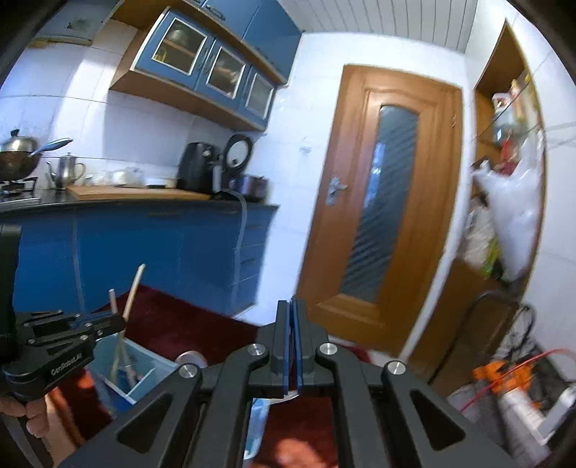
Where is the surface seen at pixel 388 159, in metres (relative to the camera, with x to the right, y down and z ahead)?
(0.604, -0.546, 1.160)

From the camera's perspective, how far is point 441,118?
95.5 centimetres

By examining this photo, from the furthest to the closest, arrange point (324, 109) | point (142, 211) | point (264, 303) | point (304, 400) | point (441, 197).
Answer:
point (264, 303) → point (324, 109) → point (441, 197) → point (142, 211) → point (304, 400)

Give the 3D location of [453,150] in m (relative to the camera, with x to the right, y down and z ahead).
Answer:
(1.006, -0.610, 0.970)

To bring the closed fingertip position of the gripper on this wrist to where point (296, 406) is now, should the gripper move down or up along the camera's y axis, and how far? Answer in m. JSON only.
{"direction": "down", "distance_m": 0.193}

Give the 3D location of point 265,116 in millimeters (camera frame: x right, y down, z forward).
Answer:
(-171, -969, 1385)

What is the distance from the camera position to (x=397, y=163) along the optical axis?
114.2 cm

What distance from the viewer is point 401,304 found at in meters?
1.240

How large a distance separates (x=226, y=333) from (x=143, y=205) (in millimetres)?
557

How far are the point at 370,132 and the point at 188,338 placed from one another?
139.0 centimetres

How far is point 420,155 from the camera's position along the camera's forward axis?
107.1 centimetres

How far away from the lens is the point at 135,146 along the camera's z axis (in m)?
0.907

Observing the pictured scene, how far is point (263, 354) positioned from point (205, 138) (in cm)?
161.4

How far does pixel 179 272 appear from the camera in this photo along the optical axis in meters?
0.908

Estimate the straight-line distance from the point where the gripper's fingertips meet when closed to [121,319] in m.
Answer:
0.171

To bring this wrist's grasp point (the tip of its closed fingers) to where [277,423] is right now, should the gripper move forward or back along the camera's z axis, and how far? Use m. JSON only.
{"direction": "forward", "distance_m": 0.101}

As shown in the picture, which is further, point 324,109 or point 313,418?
point 324,109

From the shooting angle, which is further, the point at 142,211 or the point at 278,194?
the point at 278,194

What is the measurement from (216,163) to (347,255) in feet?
3.096

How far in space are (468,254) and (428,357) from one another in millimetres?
544

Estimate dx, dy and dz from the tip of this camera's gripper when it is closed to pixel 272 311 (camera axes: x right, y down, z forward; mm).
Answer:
(-127, 438, 1525)

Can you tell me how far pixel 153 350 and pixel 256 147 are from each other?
1542 millimetres

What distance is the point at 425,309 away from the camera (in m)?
1.172

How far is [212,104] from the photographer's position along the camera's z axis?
3.201 ft

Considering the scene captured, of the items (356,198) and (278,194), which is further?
(278,194)

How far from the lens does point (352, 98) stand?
1.164 m

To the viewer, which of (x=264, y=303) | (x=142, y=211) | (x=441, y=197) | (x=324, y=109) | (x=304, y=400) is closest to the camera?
(x=304, y=400)
